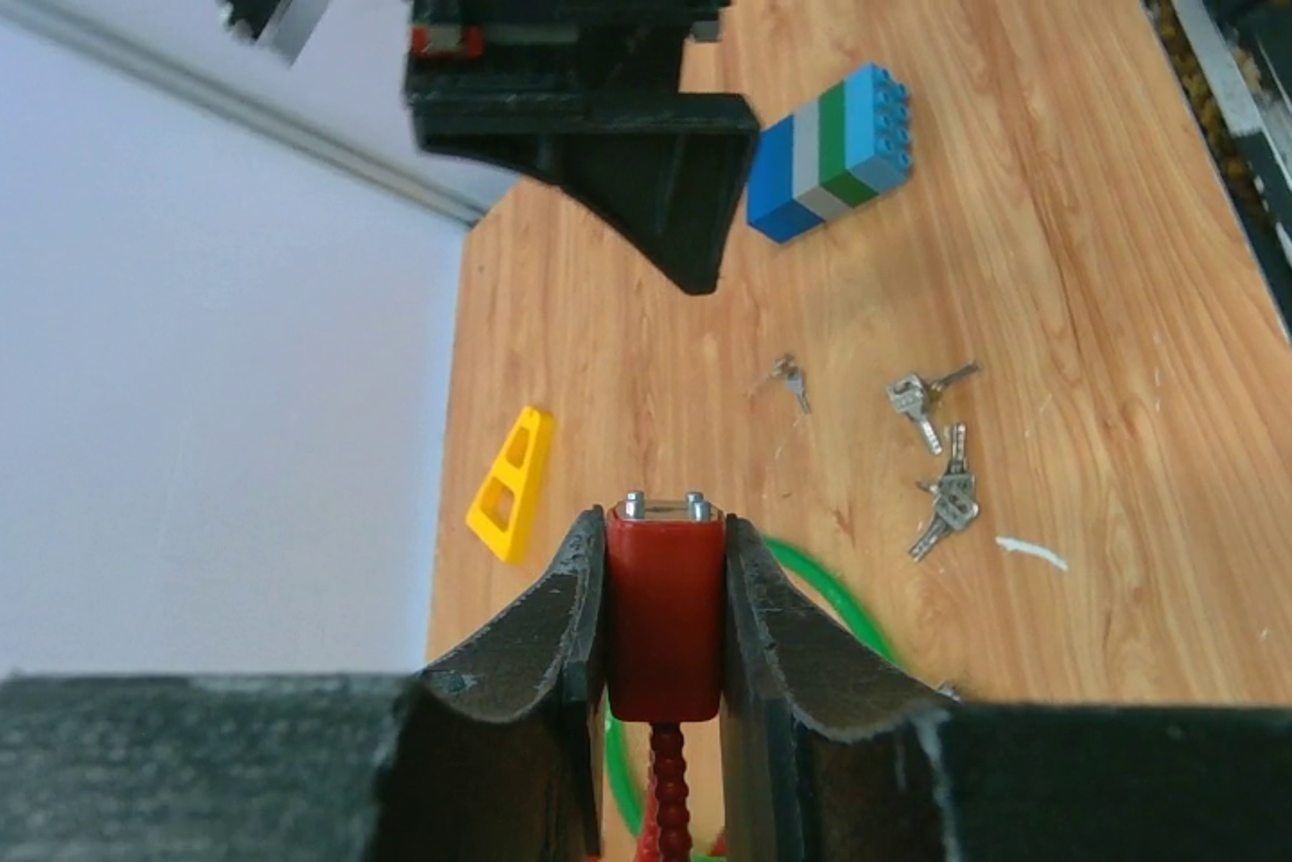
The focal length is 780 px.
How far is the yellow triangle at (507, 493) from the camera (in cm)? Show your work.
True size: about 12.4 cm
Edge pixels: (491, 548), (533, 409)
Size in the image = sqrt((533 - 491)^2 + (548 - 409)^2) = 145 px
Distance from the camera = focal length * true size / size in the image = 780 * 12.4 / 145 = 66.7 cm
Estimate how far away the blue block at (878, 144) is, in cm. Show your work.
True size: about 6.8 cm
Edge pixels: (878, 67), (878, 191)
Size in the image = 191 - 67 = 124 px
Distance from the camera = focal length * true size / size in the image = 780 * 6.8 / 124 = 42.8 cm
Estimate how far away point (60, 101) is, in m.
0.71
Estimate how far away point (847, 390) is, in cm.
42.9
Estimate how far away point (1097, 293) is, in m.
0.34
